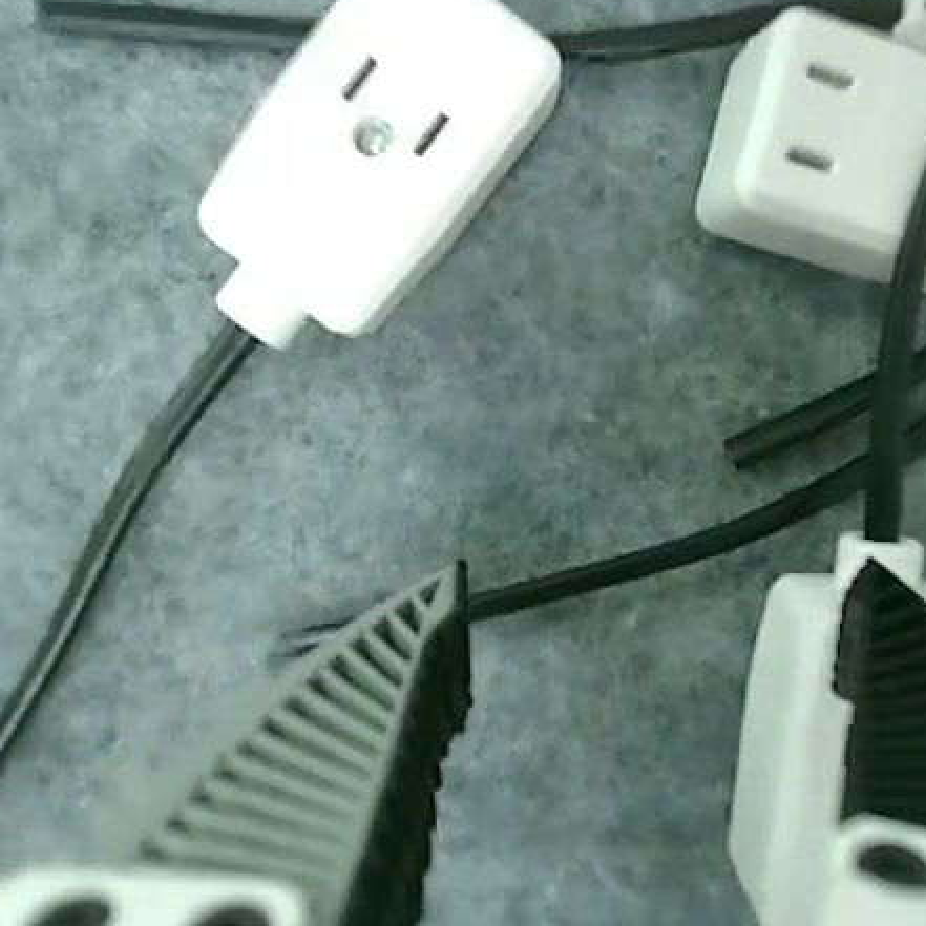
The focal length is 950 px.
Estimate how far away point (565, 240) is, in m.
0.124
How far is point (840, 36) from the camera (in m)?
0.113
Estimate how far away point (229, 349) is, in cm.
11.9
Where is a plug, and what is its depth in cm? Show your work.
Location: (418, 87)
Edge pixels: (271, 88), (459, 232)
Apparent span = √((459 - 271)² + (232 - 88)²) = 237 px
True span ≈ 2.6 cm
Depth = focal length × true span / apparent span = 950 × 2.6 / 237 = 10.4 cm
